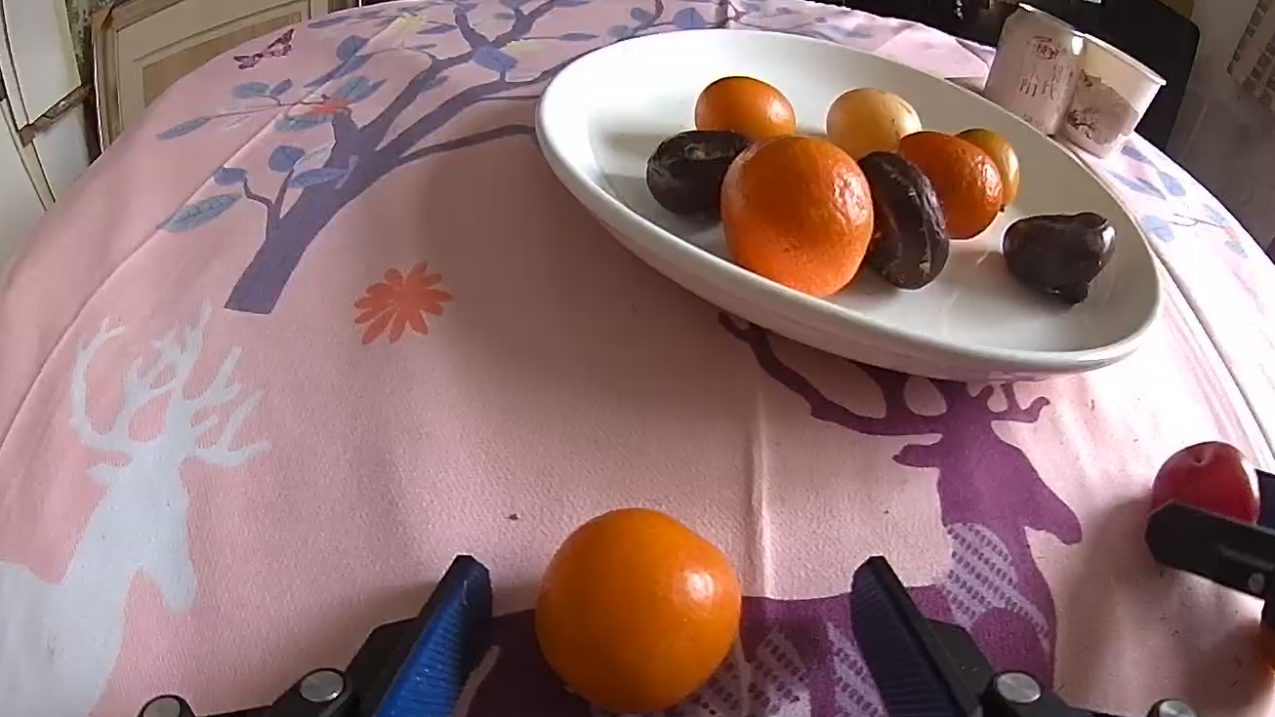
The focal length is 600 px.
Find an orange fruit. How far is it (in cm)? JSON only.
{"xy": [637, 599], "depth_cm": 9.2}
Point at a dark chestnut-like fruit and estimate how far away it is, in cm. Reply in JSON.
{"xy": [1055, 256], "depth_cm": 17.4}
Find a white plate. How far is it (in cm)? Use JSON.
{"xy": [610, 105], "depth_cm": 22.5}
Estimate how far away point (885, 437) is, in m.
0.154
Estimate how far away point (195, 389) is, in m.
0.141
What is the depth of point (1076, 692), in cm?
11.1
